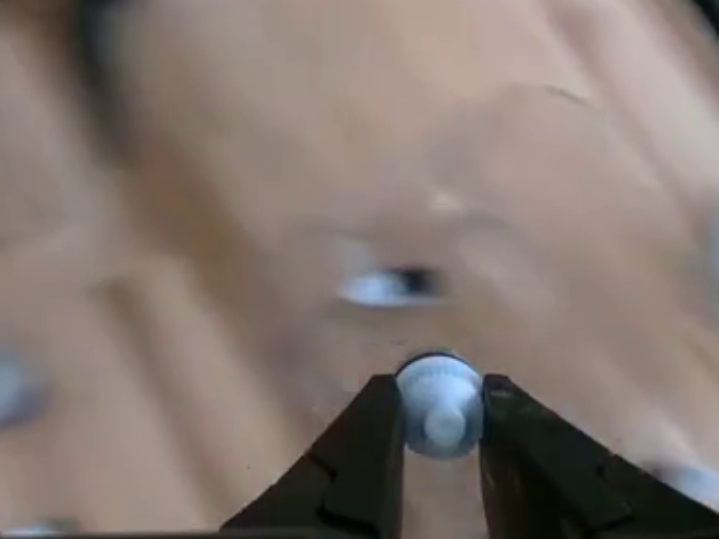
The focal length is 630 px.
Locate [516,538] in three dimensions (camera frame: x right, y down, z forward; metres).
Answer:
(0.020, 0.034, 0.078)

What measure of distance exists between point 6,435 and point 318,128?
0.743ft

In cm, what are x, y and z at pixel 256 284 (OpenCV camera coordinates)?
(-5.4, 0.8, 33.7)

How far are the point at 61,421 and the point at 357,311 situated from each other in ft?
0.514

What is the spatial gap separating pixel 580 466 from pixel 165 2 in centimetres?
38.9

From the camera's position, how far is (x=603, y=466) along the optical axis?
0.228 ft

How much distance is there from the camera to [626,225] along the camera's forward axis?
0.363 m

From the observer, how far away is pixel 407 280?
322mm

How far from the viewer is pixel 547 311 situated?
34.4 cm

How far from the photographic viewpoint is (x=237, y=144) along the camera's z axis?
14.18 inches

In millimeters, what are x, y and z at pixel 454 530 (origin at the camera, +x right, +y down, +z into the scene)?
(48, 130, 307)

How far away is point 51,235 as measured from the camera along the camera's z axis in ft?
1.106

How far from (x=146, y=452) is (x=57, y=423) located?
46 millimetres

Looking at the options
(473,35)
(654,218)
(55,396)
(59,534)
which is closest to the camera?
(59,534)

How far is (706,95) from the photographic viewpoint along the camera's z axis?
1.290ft

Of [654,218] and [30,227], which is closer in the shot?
[30,227]

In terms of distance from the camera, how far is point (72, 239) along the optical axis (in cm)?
33.7

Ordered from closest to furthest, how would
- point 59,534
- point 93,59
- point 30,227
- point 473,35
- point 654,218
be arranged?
point 93,59
point 59,534
point 30,227
point 654,218
point 473,35

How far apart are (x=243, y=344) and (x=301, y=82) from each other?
0.158 m

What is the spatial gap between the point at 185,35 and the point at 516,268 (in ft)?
0.775

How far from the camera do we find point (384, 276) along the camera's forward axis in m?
0.322

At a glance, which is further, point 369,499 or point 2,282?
point 2,282

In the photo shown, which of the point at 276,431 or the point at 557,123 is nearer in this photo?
the point at 276,431
